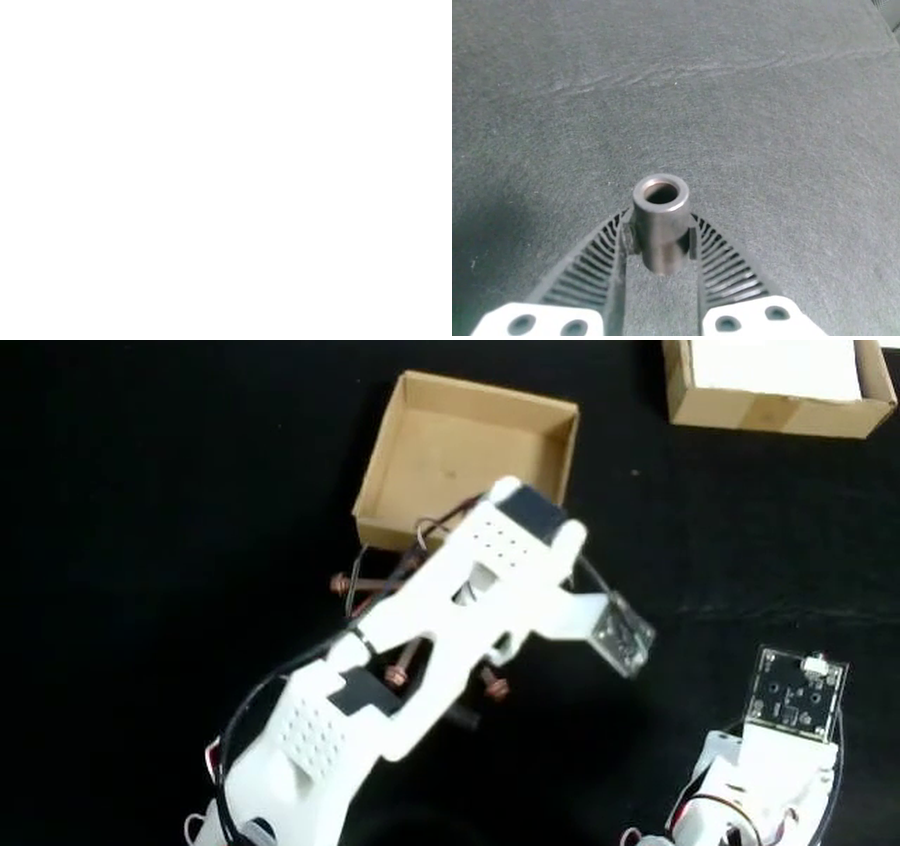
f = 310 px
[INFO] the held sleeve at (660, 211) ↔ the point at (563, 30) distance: 0.205 meters.
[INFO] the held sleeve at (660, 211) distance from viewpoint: 0.109 meters.
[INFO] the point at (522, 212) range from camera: 0.193 meters.
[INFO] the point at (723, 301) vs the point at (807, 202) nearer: The point at (723, 301).
